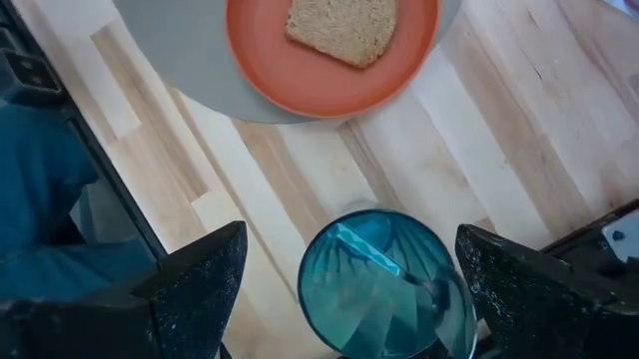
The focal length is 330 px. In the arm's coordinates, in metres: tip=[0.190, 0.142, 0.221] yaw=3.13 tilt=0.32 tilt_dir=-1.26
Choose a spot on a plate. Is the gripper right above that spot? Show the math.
Plate: pixel (318, 88)
Spot straight below the gripper: (358, 188)
Error right in the picture ≈ -0.040 m
Error up in the picture ≈ 0.100 m
Picture right, in the arm's axes = (cos(yaw), sin(yaw)) = (cos(3.13), sin(3.13)) = (-1.000, 0.012)
Picture up, in the arm's axes = (-sin(yaw), cos(yaw)) = (-0.012, -1.000)
Move = error right · picture right + error up · picture up = -0.040 · (-1.000, 0.012) + 0.100 · (-0.012, -1.000) = (0.039, -0.100) m
New position = tip + move = (0.190, 0.142) + (0.039, -0.100) = (0.229, 0.042) m
Length of the move = √(0.039² + (-0.100)²) = 0.107 m
Lined up (within 0.02 m)? 0.107 ≥ 0.02, so no
